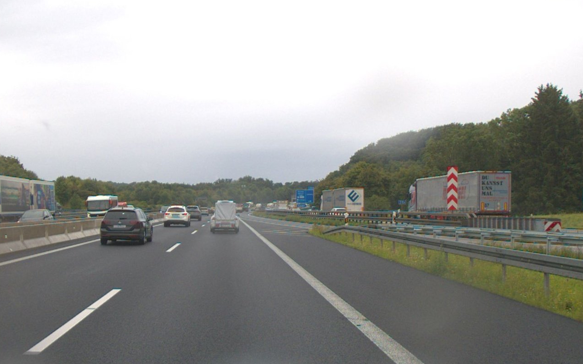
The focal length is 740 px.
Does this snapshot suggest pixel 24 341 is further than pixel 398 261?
No

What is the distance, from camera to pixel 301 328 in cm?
944

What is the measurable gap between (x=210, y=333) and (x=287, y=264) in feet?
36.5

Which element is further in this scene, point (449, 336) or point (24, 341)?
point (449, 336)

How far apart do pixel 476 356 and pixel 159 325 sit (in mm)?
4007

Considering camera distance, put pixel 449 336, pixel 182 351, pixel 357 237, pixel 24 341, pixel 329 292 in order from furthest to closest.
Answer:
pixel 357 237
pixel 329 292
pixel 449 336
pixel 24 341
pixel 182 351

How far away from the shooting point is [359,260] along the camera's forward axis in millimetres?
22166

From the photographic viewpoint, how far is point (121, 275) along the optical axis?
16394mm

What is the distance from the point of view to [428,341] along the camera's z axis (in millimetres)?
8748

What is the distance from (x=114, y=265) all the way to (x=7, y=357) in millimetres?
11986

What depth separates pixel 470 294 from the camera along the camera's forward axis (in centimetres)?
1378

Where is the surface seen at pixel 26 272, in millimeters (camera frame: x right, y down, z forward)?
(-6170, 1997, 16770)

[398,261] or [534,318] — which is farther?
[398,261]

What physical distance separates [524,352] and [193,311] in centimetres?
485

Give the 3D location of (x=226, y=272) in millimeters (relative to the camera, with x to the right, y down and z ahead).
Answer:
(-1581, 2081, 17754)

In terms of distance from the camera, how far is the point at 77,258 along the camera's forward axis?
70.3 feet

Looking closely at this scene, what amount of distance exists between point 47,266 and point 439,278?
32.1 ft

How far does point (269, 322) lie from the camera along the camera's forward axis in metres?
9.89

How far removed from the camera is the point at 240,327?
9514mm

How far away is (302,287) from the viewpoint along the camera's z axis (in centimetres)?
1457

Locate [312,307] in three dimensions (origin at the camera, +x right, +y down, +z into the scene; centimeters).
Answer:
(32, 186, 1144)

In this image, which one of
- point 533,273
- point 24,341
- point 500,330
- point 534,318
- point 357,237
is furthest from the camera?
point 357,237

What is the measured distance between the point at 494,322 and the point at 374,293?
12.0ft
